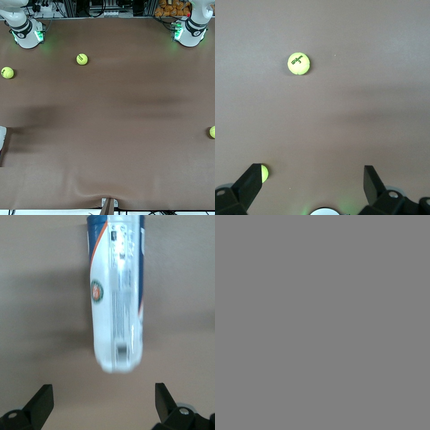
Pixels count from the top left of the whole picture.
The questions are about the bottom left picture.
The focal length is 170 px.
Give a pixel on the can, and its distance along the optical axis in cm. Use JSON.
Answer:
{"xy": [115, 295], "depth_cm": 21.4}

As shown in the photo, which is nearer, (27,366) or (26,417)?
(26,417)

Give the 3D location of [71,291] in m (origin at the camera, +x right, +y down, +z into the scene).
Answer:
(-0.059, -0.052, 0.291)

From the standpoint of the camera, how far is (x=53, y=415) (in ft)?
1.214

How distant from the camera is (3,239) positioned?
271mm

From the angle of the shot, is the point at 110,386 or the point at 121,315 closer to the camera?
the point at 121,315

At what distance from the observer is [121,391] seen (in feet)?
1.142

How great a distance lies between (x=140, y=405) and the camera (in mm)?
357

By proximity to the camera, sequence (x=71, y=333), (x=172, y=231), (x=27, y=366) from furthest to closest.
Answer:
(x=27, y=366) → (x=71, y=333) → (x=172, y=231)

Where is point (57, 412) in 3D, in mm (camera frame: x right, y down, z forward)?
(-106, 188, 367)

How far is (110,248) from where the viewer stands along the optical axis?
201 millimetres

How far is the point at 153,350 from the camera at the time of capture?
12.55 inches

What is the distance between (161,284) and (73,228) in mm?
161

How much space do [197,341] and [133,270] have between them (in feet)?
0.636

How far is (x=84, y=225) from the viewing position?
0.261 metres

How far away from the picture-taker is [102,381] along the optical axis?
1.122ft

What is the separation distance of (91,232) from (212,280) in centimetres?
20.8

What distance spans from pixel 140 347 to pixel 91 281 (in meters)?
0.113
